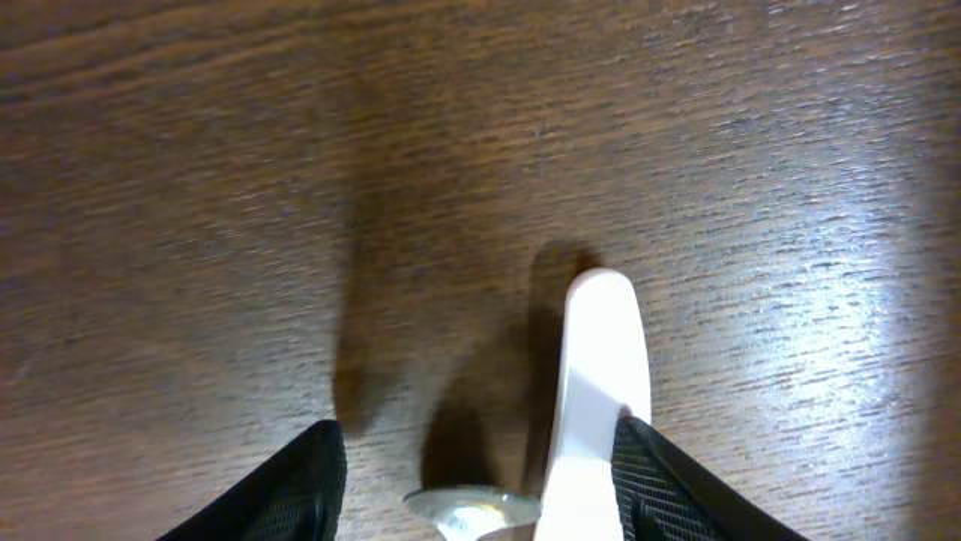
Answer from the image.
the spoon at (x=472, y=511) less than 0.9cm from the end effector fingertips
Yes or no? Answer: No
